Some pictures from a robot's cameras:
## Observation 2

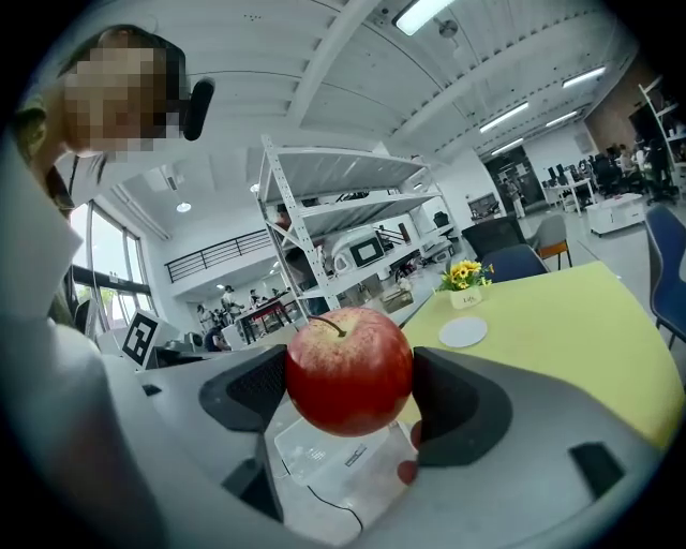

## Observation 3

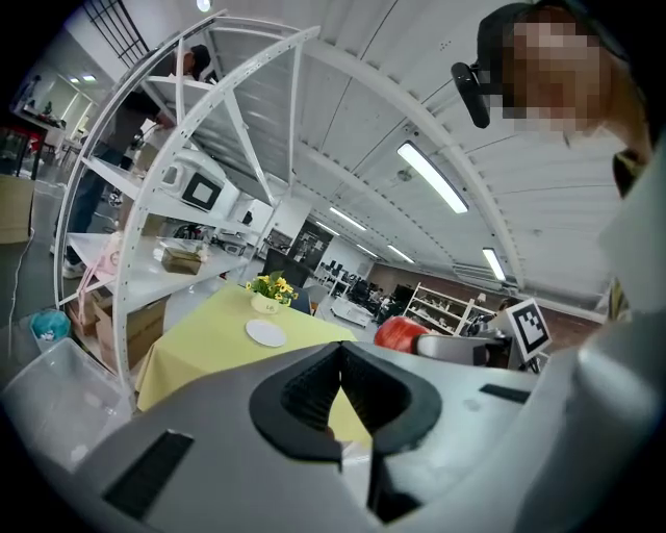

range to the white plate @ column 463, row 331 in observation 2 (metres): 0.4
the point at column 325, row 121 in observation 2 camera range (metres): 1.7
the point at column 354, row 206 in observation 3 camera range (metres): 4.3
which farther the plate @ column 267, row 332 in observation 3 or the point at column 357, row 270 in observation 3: point at column 357, row 270 in observation 3
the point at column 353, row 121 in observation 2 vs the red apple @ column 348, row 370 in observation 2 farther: point at column 353, row 121 in observation 2
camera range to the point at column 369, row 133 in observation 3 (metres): 1.8
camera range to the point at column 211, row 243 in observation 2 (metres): 5.1
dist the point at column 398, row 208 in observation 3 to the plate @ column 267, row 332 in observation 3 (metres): 3.6
